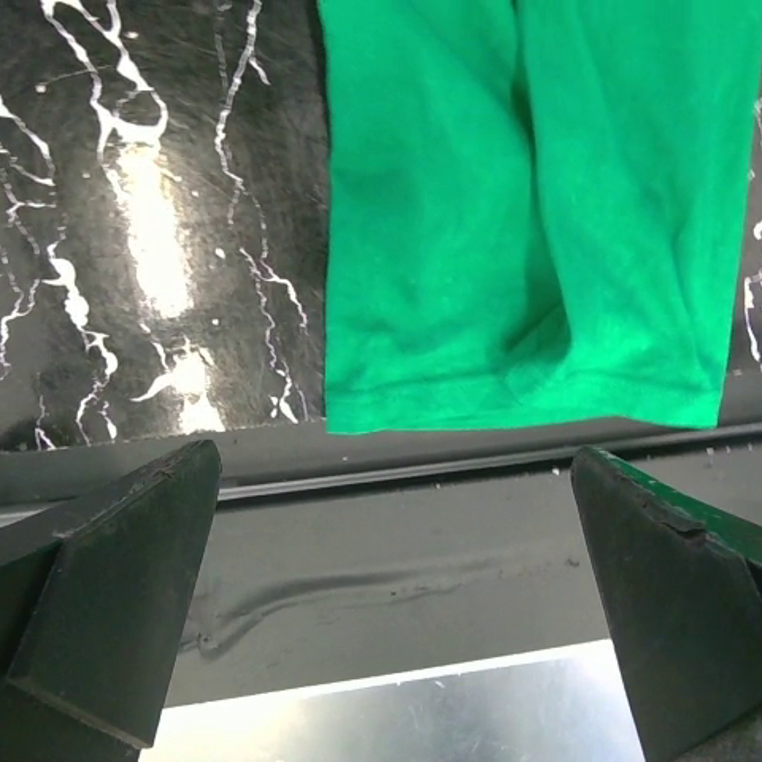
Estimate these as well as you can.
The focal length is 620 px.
- What's the along-axis gap between the gripper tips and the green cloth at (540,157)?
- around 0.136 m
- to reach the green cloth do the jaws go right? Answer yes or no.
- yes
